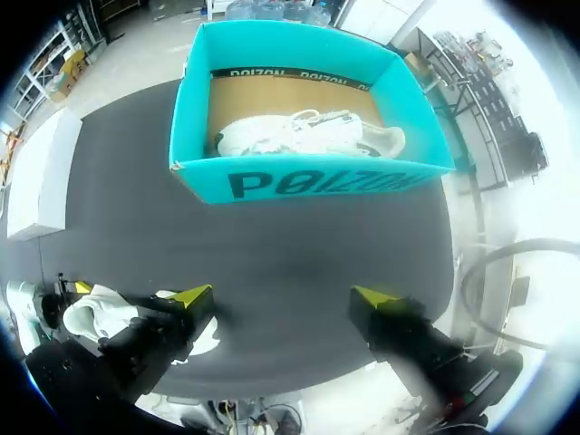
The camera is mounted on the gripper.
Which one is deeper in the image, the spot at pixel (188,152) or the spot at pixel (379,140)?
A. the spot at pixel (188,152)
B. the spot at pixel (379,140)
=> B
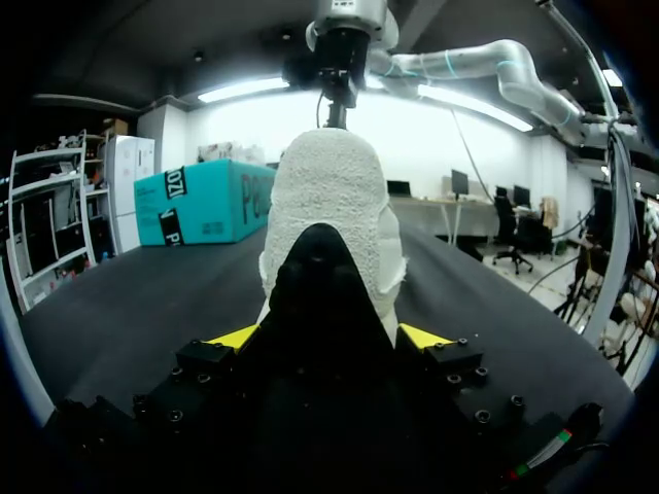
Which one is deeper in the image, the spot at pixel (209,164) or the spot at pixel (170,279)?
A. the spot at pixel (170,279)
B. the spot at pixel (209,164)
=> B
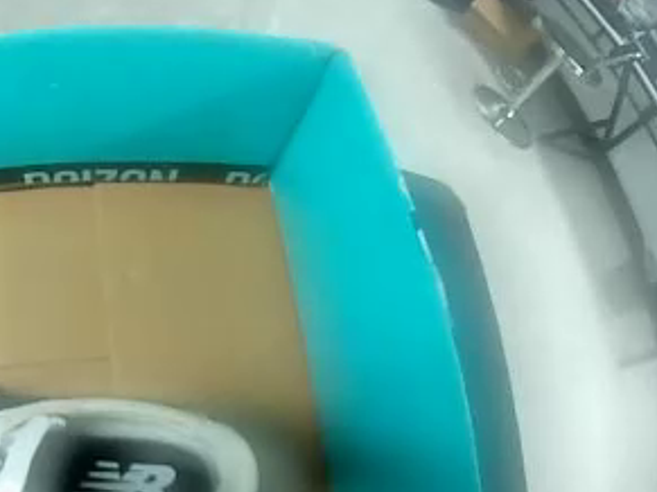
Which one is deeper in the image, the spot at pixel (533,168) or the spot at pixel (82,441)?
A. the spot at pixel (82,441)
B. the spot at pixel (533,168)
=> B
